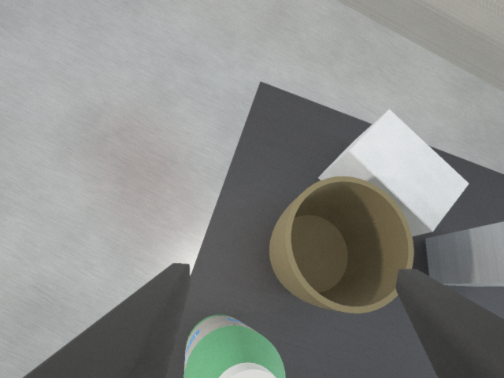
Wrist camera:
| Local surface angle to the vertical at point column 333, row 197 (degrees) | 4 |
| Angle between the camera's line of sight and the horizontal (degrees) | 71 |
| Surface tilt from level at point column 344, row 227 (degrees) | 78 |
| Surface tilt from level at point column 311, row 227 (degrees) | 0 |
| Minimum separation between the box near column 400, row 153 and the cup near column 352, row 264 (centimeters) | 1.3 |
